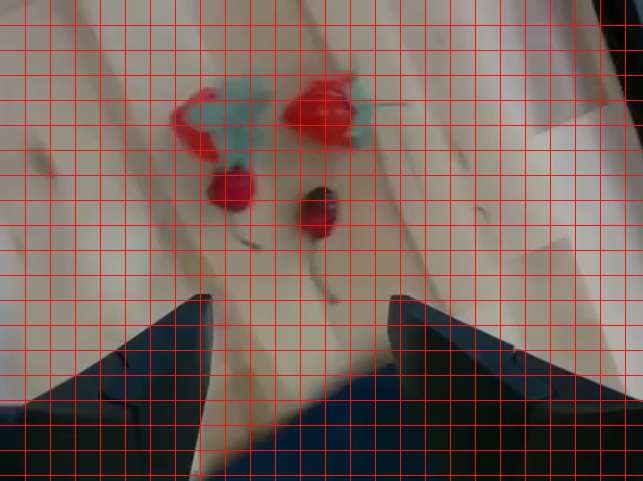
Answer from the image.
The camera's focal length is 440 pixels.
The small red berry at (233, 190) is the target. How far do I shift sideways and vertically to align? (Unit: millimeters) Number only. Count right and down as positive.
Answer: [-28, -7]
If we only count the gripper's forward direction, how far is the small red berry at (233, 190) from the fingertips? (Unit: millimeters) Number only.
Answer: 95
